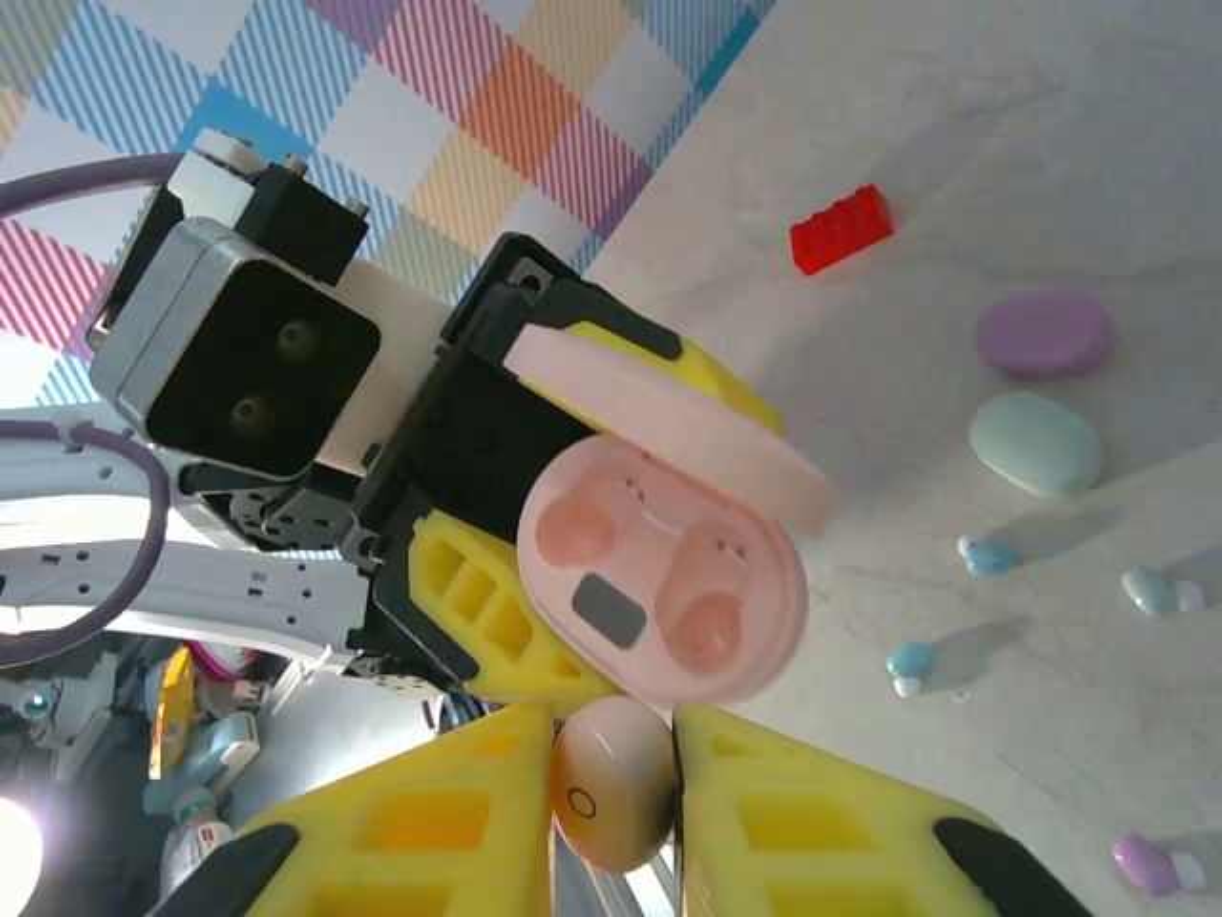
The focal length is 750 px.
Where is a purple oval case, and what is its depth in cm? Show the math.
Location: (1045, 333)
Opposite edges: (1042, 290), (1047, 376)
Apparent size = sqrt((1047 - 1042)**2 + (376 - 290)**2) = 86 px
Real size ~ 4.4 cm
Depth = focal length * real size / apparent size = 750 * 4.4 / 86 = 38.4 cm
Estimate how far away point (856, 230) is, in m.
0.49
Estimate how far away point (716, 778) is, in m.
0.07
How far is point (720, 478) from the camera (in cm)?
9.7
